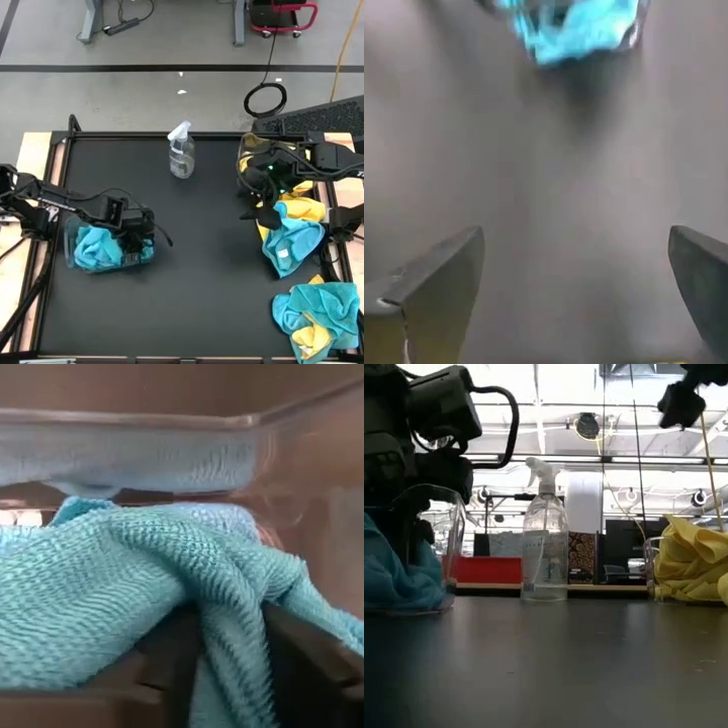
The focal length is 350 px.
How far must I translate sideways so my jaws align with the teal towel at [60, 602] in m? Answer in a sentence.
Answer: I'd say 0.039 m to the left.
Gripper-frame vertical error to the teal towel at [60, 602] in m? Tell me briefly.
Answer: 0.021 m up relative to the gripper axis.
